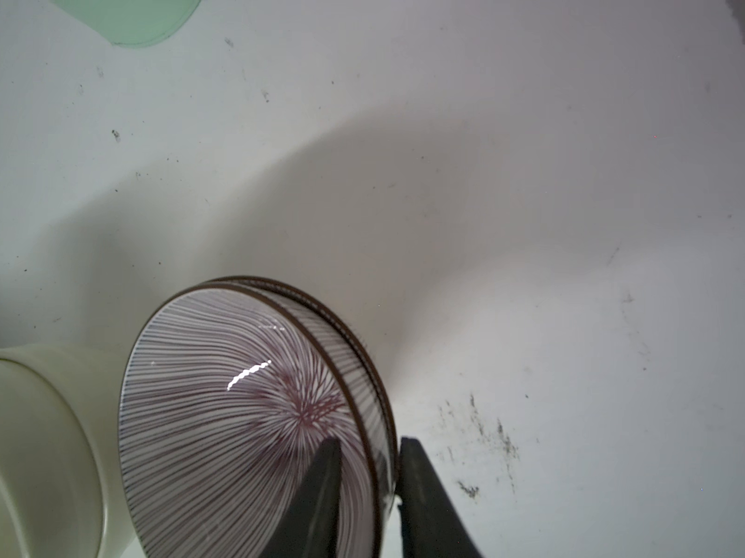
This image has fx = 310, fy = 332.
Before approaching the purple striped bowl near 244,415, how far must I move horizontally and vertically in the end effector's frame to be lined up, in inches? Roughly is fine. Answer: left by 2 in and down by 1 in
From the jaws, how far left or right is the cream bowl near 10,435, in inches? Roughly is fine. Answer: left by 5 in
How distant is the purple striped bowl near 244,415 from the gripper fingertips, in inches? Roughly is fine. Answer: about 3 in
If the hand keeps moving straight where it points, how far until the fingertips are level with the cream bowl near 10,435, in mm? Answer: about 13 mm
